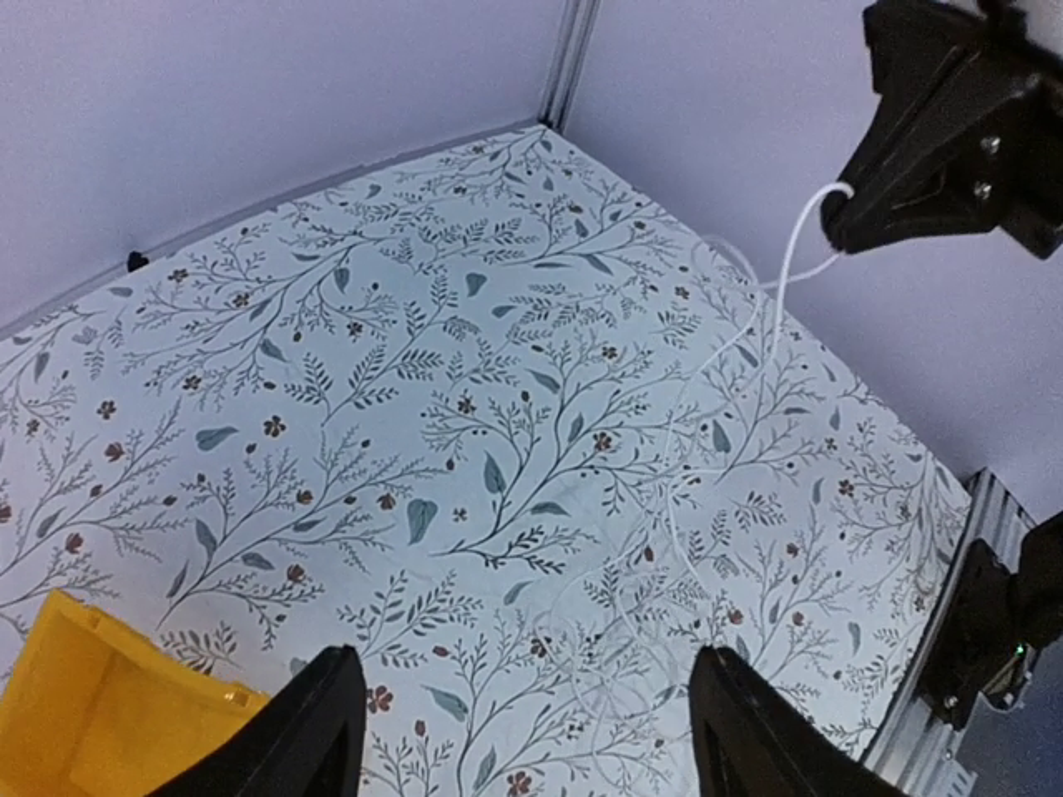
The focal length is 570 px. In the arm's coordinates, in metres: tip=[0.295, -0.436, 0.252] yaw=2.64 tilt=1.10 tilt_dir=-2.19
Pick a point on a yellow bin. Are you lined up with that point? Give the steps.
Yellow bin: at (105, 718)
Where the gripper would land if lowered straight down: (432, 728)
Offset right in the picture ≈ -0.202 m
Offset up in the picture ≈ -0.031 m
Picture right, in the arm's axes = (cos(yaw), sin(yaw)) = (cos(2.64), sin(2.64)) = (-0.877, 0.481)
Picture up, in the arm's axes = (-sin(yaw), cos(yaw)) = (-0.481, -0.877)
Move = offset right · picture right + offset up · picture up = -0.202 · (-0.877, 0.481) + (-0.031) · (-0.481, -0.877) = (0.192, -0.070) m
Target = tip + move = (0.295, -0.436) + (0.192, -0.070) = (0.487, -0.506) m
Distance to move = √(0.192² + (-0.070)²) = 0.204 m
Lined up (within 0.02 m)? 0.204 ≥ 0.02, so no
